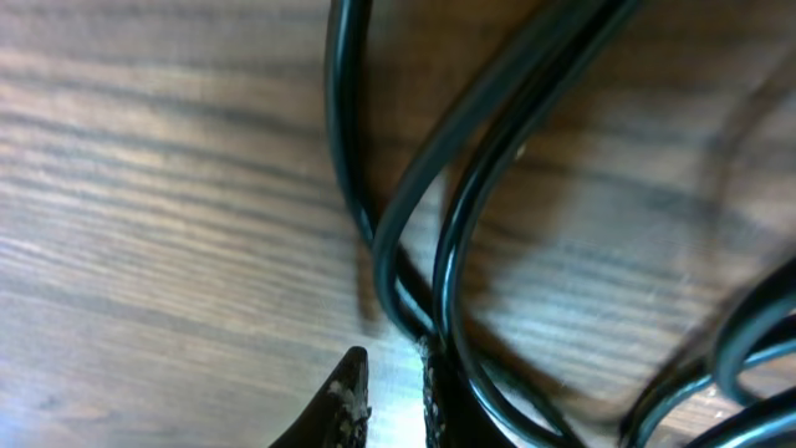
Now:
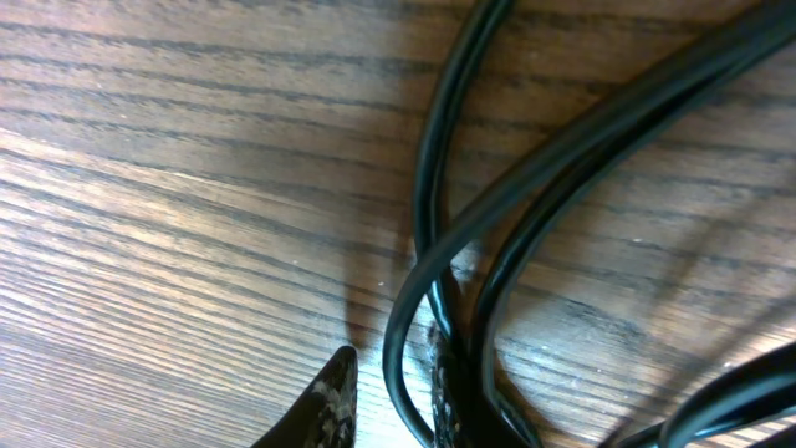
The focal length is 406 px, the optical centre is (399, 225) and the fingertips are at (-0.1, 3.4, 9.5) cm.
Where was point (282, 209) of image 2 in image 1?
[277, 99]
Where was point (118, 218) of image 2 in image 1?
[99, 139]
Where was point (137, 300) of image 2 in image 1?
[141, 237]
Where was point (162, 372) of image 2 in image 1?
[183, 317]
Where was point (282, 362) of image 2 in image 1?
[306, 297]
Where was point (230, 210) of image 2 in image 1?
[219, 110]
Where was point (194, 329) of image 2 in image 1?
[206, 265]
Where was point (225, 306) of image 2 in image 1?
[234, 235]
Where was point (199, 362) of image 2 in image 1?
[218, 303]
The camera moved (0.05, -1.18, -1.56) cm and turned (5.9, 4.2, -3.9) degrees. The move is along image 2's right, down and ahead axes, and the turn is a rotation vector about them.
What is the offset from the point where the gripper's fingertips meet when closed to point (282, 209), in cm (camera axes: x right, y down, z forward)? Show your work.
Match in image 1: (277, 99)
Lens distortion: small
Corrected for the turn = (277, 99) rotated by (-5.9, -4.2, 3.9) degrees = (255, 132)
Shift in y = 132 - 209 = -77 px
Pixels from centre = 132 - 225 = -93 px
Depth = (focal length * move down - pixels from centre * move ahead) / shift = (406 * (-1.18) - (-93) * (-1.56)) / (-77) = (-479.08 - 145.08) / (-77) = -624.16 / (-77) = 8.1 cm
Right of the camera = (x - centre x) * depth / focal length = (282 - 399) * 8.1 / 406 = -2.3 cm
Down from the camera = (y - centre y) * depth / focal length = (209 - 225) * 8.1 / 406 = -0.3 cm
Offset = (right, down, depth) - fingertips = (-2.3, -0.3, 8.1) - (-0.1, 3.4, 9.5) = (-2.2, -3.7, -1.4) cm
Would closing now pinch that exact spot? no
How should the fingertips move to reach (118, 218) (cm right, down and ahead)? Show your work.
Match in image 1: (99, 139)
Lens distortion: small
Corrected for the turn = (99, 139) rotated by (-5.9, -4.2, 3.9) degrees = (62, 156)
Shift in y = 156 - 218 = -62 px
Pixels from centre = 156 - 225 = -69 px
Depth = (focal length * move down - pixels from centre * move ahead) / shift = (406 * (-1.18) - (-69) * (-1.56)) / (-62) = (-479.08 - 107.64) / (-62) = -586.72 / (-62) = 9.5 cm
Right of the camera = (x - centre x) * depth / focal length = (118 - 399) * 9.5 / 406 = -6.6 cm
Down from the camera = (y - centre y) * depth / focal length = (218 - 225) * 9.5 / 406 = -0.2 cm
Offset = (right, down, depth) - fingertips = (-6.6, -0.2, 9.5) - (-0.1, 3.4, 9.5) = (-6.5, -3.6, 0.0) cm
Would closing now pinch that exact spot? no
